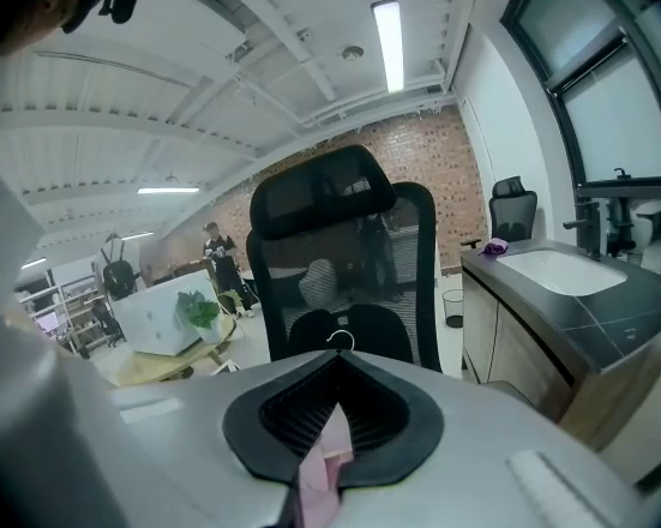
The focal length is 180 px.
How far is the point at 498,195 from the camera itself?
1241mm

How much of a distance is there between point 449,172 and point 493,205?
1.009m

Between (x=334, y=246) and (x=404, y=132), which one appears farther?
(x=404, y=132)

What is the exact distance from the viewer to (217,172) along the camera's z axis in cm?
334.2

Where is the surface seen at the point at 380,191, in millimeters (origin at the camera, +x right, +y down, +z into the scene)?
(103, -151, 350)

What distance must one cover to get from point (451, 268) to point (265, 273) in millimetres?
2681

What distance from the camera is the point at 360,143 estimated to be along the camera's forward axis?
2.390m

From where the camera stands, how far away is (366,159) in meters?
0.336

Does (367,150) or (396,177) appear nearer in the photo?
(367,150)

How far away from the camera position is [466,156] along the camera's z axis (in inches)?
74.66

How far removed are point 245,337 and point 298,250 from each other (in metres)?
2.495

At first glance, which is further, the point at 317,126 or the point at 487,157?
the point at 317,126

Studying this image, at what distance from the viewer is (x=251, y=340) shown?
2281mm

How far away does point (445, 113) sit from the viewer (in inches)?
71.81

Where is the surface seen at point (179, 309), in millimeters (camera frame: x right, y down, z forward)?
(-541, 158, 537)

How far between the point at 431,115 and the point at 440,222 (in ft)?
5.168

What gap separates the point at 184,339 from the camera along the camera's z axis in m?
0.534

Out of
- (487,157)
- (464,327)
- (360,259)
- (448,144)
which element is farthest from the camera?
(448,144)

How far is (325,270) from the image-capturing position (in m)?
0.451

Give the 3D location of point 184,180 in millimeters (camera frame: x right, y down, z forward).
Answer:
(-3103, -1745, 3072)

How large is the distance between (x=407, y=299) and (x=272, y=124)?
324.5cm

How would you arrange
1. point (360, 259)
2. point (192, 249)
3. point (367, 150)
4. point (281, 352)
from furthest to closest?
point (192, 249) > point (281, 352) > point (360, 259) > point (367, 150)

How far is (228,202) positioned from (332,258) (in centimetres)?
407.5
